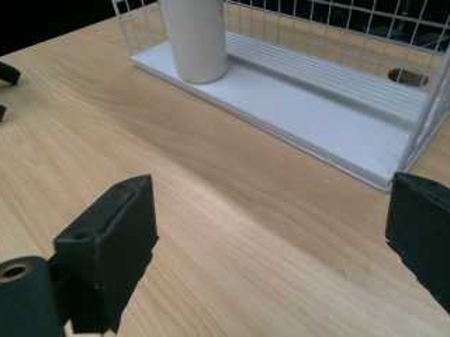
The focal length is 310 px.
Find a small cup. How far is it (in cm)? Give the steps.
Location: (194, 38)
Edge pixels: (169, 43), (225, 38)
Apparent span = sqrt((225 - 169)**2 + (43 - 38)**2) = 56 px
True span ~ 6.4 cm
Depth = focal length * true span / apparent span = 310 * 6.4 / 56 = 35.4 cm
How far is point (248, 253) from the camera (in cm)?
23.4
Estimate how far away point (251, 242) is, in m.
0.240
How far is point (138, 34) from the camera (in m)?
0.531
